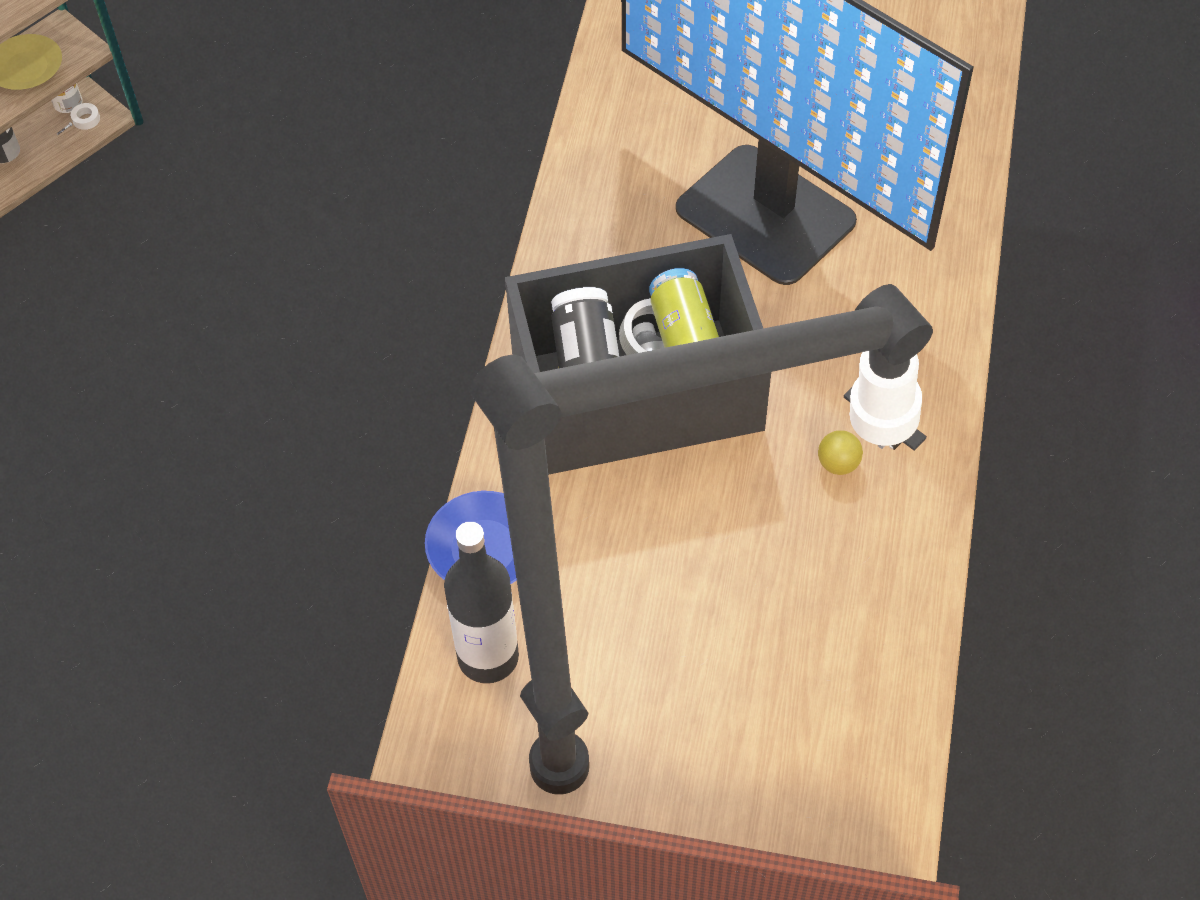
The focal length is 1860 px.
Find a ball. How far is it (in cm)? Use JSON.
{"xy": [840, 452], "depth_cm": 237.1}
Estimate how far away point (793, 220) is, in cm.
263.0
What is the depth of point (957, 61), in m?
2.15
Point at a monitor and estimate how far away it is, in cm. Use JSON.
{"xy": [810, 114], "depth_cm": 240.9}
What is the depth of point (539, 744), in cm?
218.3
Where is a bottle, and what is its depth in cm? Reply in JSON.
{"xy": [481, 610], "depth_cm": 210.6}
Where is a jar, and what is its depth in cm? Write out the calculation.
Position in the image: (583, 327)
Endpoints: (553, 330), (613, 321)
Size in the image = sqrt((613 - 553)^2 + (330 - 321)^2) = 61 px
Real size: about 7.6 cm
Distance = focal length * real size / size in the image = 1860 * 7.6 / 61 = 231.7 cm
